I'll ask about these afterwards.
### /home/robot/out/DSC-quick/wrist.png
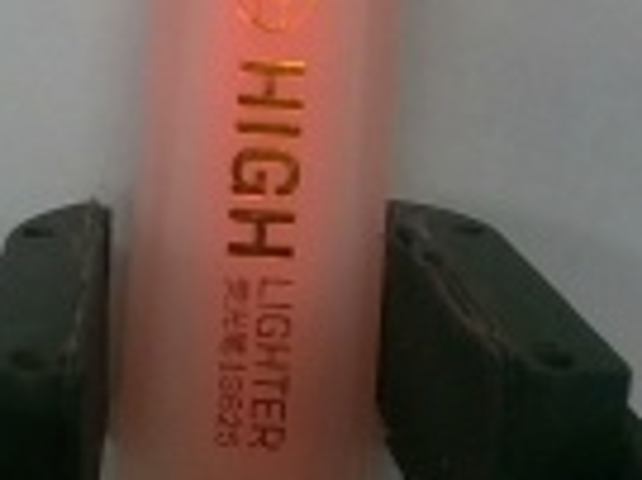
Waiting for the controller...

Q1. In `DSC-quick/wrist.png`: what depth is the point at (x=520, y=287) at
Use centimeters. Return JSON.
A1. {"value_cm": 8.5}

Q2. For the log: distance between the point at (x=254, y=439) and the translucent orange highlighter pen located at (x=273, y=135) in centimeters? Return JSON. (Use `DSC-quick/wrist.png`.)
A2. {"value_cm": 2.7}

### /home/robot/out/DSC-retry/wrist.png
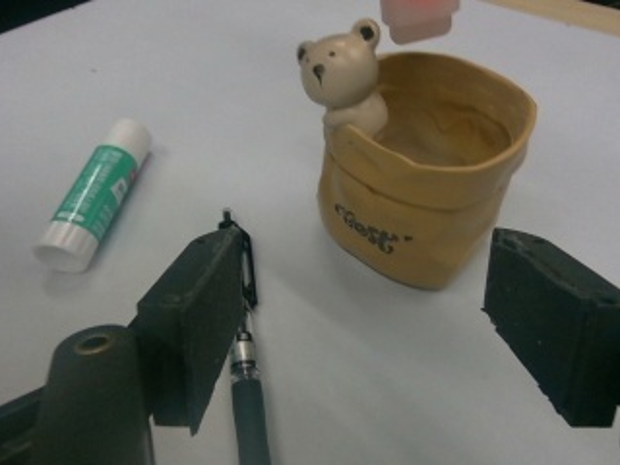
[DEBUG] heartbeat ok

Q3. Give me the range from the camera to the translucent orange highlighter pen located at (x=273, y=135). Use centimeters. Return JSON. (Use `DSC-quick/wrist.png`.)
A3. {"value_cm": 8.9}

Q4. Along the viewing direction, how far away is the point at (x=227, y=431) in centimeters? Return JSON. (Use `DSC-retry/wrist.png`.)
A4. {"value_cm": 16.3}

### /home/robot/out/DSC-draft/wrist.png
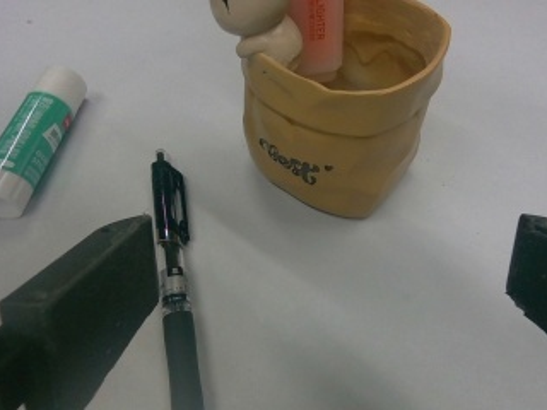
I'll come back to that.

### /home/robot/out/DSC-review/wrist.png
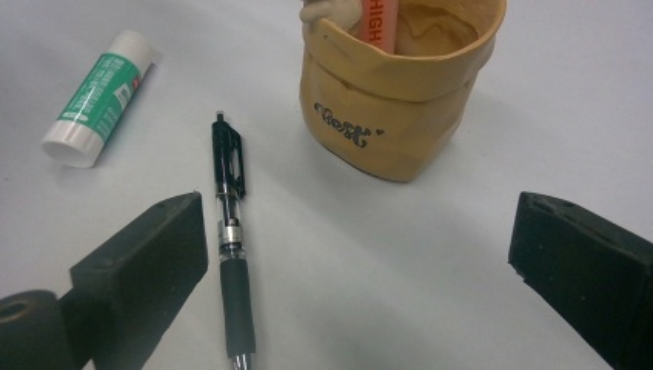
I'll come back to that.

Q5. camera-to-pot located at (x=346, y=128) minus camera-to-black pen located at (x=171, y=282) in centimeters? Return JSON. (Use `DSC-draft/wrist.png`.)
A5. {"value_cm": -3.1}

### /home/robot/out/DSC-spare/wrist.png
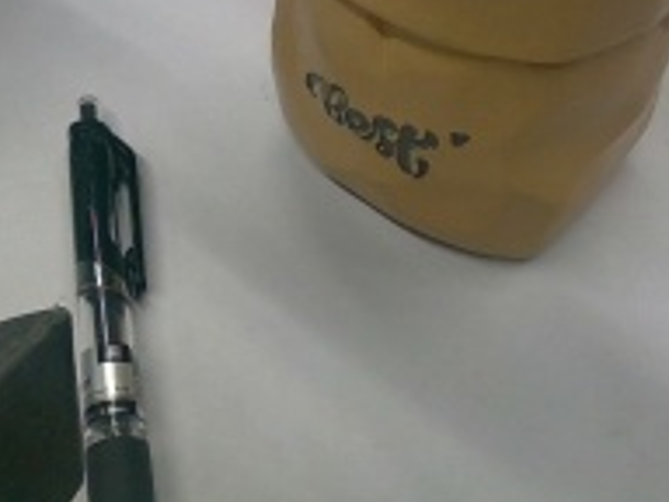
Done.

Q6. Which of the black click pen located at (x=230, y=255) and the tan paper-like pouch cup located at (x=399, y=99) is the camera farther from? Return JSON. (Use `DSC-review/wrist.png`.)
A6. {"value": "black click pen"}

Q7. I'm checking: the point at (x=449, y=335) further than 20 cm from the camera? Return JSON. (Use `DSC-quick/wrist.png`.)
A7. {"value": false}

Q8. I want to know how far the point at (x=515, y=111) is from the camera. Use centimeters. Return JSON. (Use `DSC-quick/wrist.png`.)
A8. {"value_cm": 11.9}

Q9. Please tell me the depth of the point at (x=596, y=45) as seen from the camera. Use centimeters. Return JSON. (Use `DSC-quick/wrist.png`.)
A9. {"value_cm": 12.1}

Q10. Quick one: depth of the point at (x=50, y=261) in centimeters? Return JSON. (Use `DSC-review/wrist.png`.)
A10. {"value_cm": 16.0}

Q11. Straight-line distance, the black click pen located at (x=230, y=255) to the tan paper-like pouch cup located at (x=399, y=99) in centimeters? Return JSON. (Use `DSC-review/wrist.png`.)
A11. {"value_cm": 9.5}

